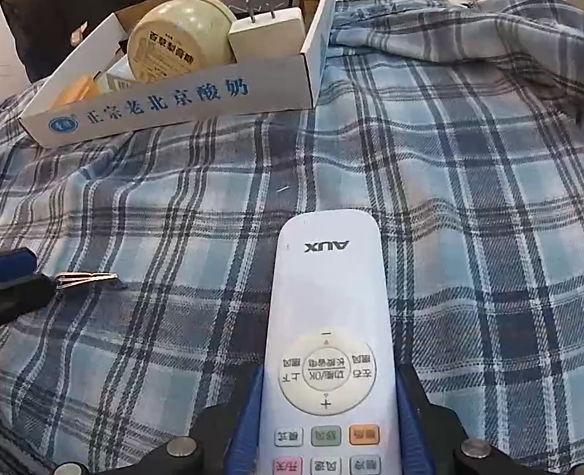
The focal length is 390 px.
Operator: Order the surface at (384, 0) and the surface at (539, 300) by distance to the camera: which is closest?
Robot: the surface at (539, 300)
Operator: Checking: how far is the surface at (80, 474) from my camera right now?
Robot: 2.4 inches
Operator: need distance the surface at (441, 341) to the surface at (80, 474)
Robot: 4.6 inches
